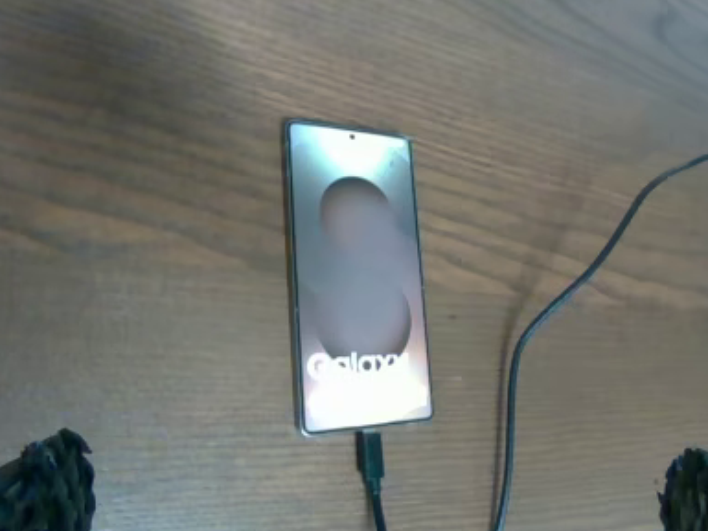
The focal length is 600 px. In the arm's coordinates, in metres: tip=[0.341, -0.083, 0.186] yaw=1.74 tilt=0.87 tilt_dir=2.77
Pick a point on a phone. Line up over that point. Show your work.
Phone: pixel (355, 252)
Going straight down, the gripper lands at: (138, 448)
Error right in the image ≈ 0.101 m
Error up in the image ≈ 0.102 m
Image right, in the arm's axes = (cos(yaw), sin(yaw)) = (cos(1.74), sin(1.74)) = (-0.168, 0.986)
Image up, in the arm's axes = (-sin(yaw), cos(yaw)) = (-0.986, -0.168)
Move = error right × image right + error up × image up = 0.101 × (-0.168, 0.986) + 0.102 × (-0.986, -0.168) = (-0.118, 0.082) m
New position = tip + move = (0.341, -0.083) + (-0.118, 0.082) = (0.223, -0.001) m
Length of the move = √((-0.118)² + 0.082²) = 0.144 m
Already lined up (within 0.02 m)? 0.144 ≥ 0.02, so no
